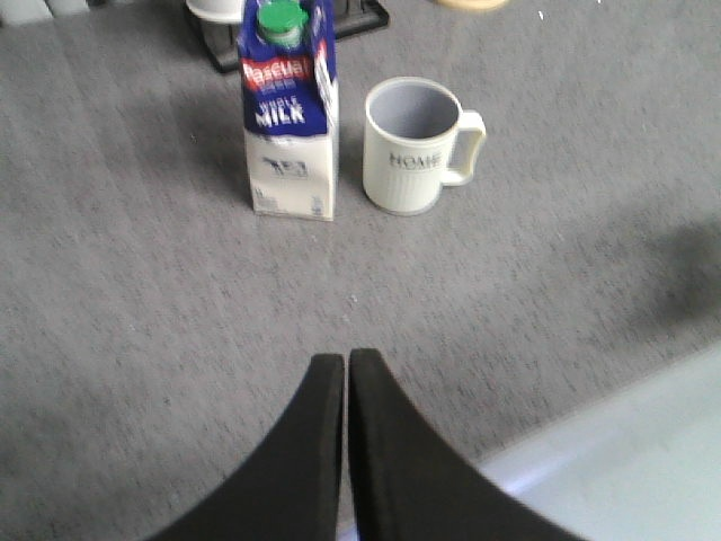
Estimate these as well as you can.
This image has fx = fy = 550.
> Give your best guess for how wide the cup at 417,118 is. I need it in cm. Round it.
11 centimetres
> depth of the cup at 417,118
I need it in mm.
Somewhere near 521 millimetres.
